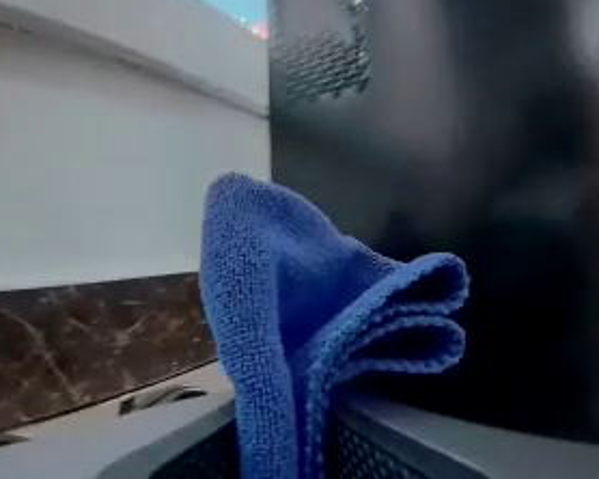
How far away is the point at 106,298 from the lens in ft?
0.773

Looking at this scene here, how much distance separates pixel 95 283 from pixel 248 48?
0.309 m

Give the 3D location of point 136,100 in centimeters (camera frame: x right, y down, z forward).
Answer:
(-14.5, -12.5, 25.9)

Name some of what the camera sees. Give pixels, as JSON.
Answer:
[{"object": "blue cloth", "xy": [319, 376]}]

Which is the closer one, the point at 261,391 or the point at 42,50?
the point at 261,391

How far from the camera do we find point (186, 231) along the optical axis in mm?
313

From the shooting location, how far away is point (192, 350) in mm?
307

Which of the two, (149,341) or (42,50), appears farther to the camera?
(149,341)

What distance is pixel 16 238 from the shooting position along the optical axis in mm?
183

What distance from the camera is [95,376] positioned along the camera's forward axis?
0.731 ft

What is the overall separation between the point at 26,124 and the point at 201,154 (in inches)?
6.69

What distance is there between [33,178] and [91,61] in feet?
0.357

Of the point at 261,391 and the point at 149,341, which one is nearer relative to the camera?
the point at 261,391

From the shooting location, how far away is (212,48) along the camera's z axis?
0.307 metres

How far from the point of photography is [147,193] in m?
0.275

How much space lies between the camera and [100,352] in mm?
228

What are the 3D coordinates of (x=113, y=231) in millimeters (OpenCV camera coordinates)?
(-155, -6, 249)

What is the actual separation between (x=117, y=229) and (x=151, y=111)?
0.115 m
